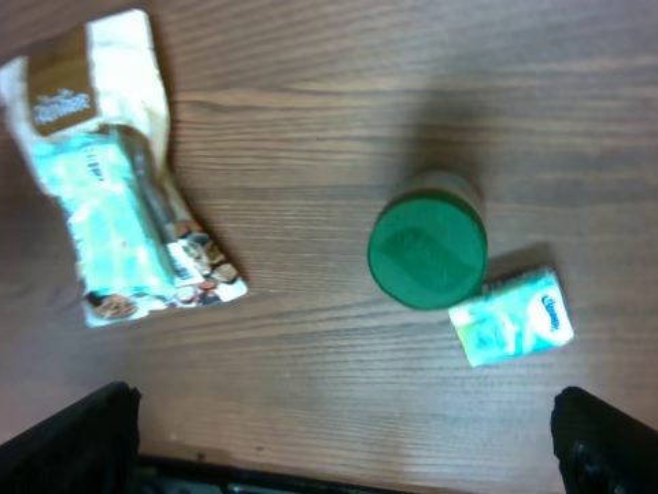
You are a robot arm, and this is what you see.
The breadth of the green packet at 512,323 is about 7 cm.
The estimated depth of the snack pouch at 78,91 from the camera is 31 cm.
A straight line from the snack pouch at 78,91 to the green packet at 512,323 would be 34 cm long.
